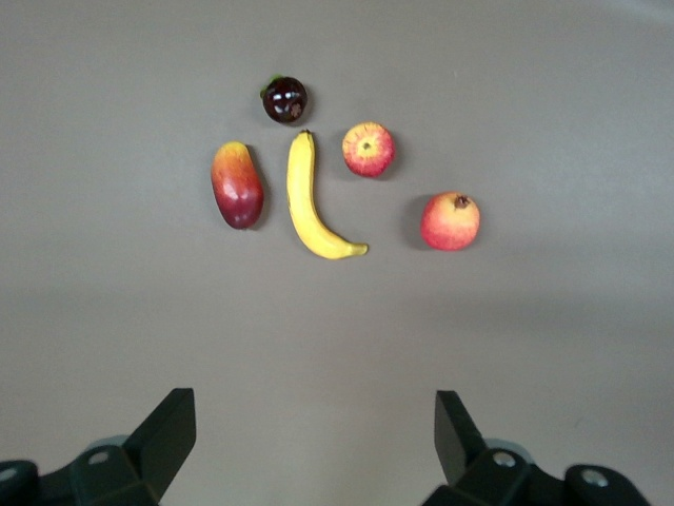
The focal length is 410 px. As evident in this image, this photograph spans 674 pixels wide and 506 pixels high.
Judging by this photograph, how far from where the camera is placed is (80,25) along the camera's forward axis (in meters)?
0.59

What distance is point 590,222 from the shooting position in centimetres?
56.8

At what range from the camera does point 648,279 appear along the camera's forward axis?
57.1cm

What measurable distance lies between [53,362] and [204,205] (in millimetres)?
382

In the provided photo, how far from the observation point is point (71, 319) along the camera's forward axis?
26.23 inches

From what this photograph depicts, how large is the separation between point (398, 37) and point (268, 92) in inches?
7.71

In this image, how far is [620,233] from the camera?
0.57 meters

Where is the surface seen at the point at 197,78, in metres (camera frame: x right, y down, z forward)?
(-0.208, -0.261, 0.591)

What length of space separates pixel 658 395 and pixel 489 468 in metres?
0.67

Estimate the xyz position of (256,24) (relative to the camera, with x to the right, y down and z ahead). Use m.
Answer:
(-0.119, -0.329, 0.573)

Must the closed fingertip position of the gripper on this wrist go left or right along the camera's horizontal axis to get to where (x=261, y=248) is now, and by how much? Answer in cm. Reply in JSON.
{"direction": "left", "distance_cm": 10.9}

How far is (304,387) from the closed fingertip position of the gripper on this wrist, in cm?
50.3

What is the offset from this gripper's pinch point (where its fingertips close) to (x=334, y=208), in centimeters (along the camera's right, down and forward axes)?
(0.1, -13.5, 43.6)

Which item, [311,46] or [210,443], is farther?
[210,443]

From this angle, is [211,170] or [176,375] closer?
[211,170]

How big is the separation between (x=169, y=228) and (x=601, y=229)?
0.63 m

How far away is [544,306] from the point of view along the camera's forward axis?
59.0 centimetres

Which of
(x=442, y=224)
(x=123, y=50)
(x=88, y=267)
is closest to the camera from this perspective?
(x=442, y=224)

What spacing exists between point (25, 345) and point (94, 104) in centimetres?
41.5

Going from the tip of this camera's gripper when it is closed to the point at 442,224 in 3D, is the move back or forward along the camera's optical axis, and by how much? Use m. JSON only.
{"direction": "forward", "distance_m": 0.354}

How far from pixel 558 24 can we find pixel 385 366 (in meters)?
0.53

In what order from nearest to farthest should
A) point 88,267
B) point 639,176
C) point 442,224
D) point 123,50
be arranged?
point 442,224 → point 639,176 → point 123,50 → point 88,267

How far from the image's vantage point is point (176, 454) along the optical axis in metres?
0.13

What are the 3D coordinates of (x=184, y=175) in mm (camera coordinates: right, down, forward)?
(-235, -124, 614)

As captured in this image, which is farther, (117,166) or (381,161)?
(117,166)

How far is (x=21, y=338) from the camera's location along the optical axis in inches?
26.73

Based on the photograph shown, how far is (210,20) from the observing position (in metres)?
0.58
